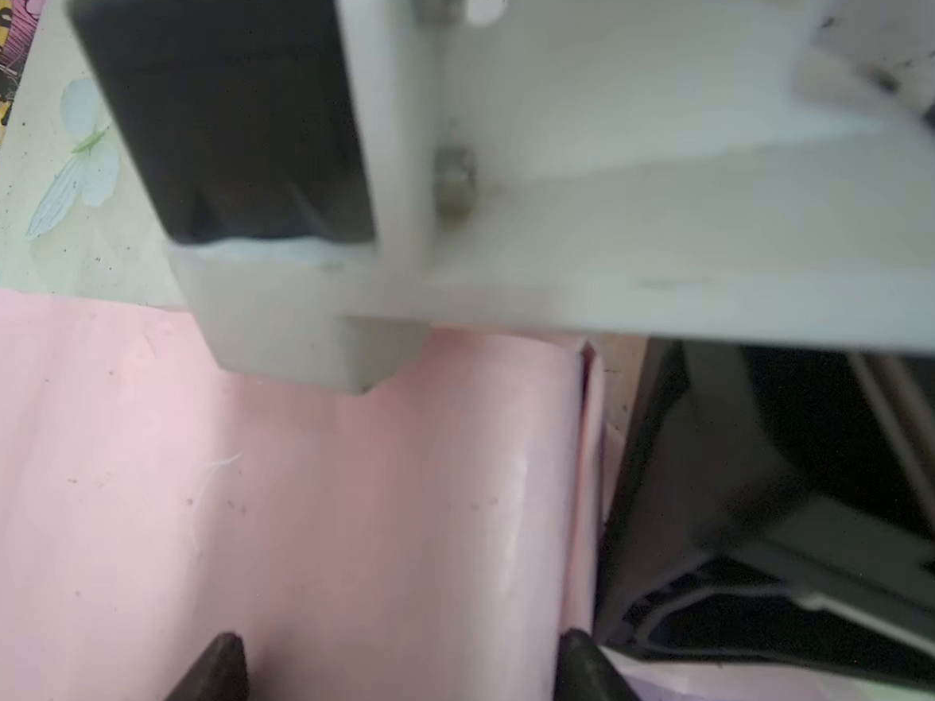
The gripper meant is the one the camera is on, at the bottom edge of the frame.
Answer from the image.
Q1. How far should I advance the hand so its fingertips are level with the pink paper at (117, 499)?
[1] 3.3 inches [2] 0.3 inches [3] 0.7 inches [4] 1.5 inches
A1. 4

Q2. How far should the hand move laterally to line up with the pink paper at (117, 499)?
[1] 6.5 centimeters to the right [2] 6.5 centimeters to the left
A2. 2

